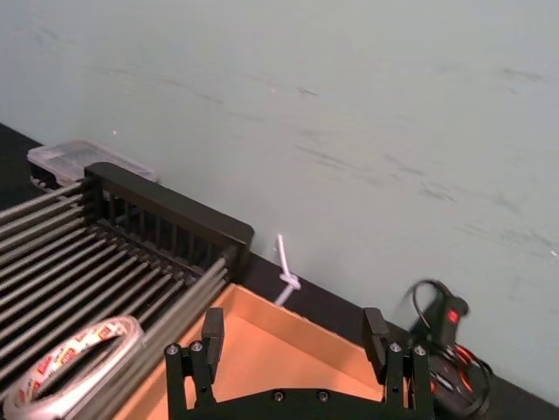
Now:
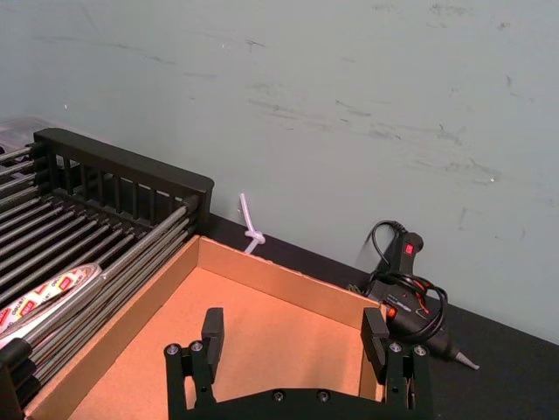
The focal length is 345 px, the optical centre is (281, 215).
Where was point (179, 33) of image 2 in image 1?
[230, 75]
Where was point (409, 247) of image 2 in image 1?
[452, 313]
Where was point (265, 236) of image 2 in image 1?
[301, 281]
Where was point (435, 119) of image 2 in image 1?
[493, 185]
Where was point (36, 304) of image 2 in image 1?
[76, 351]
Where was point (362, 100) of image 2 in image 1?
[414, 158]
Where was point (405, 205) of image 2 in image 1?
[452, 267]
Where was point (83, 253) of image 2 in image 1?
[122, 292]
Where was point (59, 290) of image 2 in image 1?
[98, 338]
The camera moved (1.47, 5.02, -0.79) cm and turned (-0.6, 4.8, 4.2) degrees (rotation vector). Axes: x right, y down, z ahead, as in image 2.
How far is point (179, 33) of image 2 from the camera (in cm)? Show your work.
Same point in image 1: (230, 75)
Lens distortion: small
With the camera's turn undone = (230, 75) rotated by (0.6, -4.8, -4.2) degrees = (189, 74)
Shift in y = 74 - 33 = 41 px
Pixels from centre = 74 - 215 = -141 px
Depth = (focal length · move down - pixels from centre · move ahead) / shift = (345 · 5.02 - (-141) · (-0.79)) / 41 = (1731.9 - 111.39) / 41 = 1620.51 / 41 = 39.5 cm
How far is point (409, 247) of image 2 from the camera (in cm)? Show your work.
Same point in image 1: (452, 313)
Lens distortion: small
With the camera's turn undone = (452, 313) rotated by (0.6, -4.8, -4.2) degrees = (423, 294)
Shift in y = 294 - 247 = 47 px
Pixels from centre = 294 - 215 = 79 px
Depth = (focal length · move down - pixels from centre · move ahead) / shift = (345 · 5.02 - 79 · (-0.79)) / 47 = (1731.9 - (-62.41)) / 47 = 1794.31 / 47 = 38.2 cm
